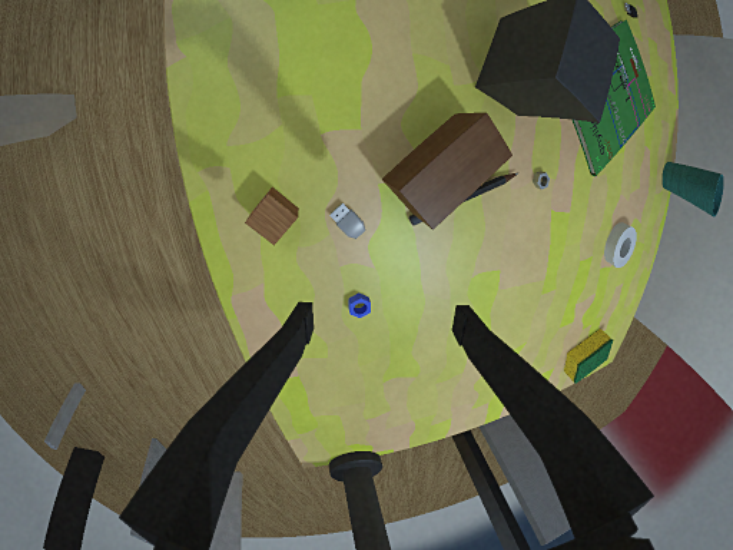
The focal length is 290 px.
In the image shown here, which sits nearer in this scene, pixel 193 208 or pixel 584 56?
pixel 584 56

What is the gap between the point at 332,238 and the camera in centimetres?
24.1

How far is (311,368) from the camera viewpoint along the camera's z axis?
0.304 meters

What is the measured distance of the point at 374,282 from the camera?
0.883 ft

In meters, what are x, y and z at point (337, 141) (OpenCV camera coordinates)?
(-0.022, -0.101, 0.205)

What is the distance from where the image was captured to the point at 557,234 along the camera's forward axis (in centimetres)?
28.8

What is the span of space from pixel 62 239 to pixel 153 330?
607 mm

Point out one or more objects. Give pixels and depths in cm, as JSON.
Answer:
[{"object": "book", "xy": [620, 105], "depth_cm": 21.3}, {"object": "plug", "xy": [348, 221], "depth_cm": 22.9}, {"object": "box", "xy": [551, 62], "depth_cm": 11.9}, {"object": "block", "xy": [272, 216], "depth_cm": 19.6}, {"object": "nut", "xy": [360, 310], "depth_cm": 27.6}]

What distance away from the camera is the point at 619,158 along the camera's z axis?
25.7cm

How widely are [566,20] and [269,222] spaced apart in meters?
0.248

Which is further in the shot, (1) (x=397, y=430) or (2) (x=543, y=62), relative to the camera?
(1) (x=397, y=430)

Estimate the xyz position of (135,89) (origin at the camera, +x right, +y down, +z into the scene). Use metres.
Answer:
(-0.781, -0.626, 0.626)

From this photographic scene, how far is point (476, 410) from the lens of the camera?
0.420 m

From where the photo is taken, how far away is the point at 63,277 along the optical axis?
2.713 ft

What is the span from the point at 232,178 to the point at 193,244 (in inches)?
35.42

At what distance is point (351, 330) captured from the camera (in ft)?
0.950

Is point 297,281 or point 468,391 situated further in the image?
point 468,391

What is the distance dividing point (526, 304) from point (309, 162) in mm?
296
